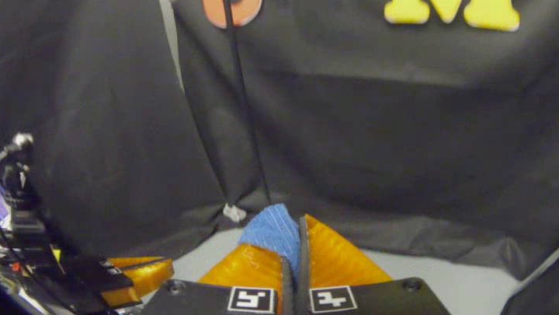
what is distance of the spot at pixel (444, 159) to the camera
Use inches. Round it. 24 inches
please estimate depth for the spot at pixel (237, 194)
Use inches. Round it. 44 inches
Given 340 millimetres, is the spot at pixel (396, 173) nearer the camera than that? No
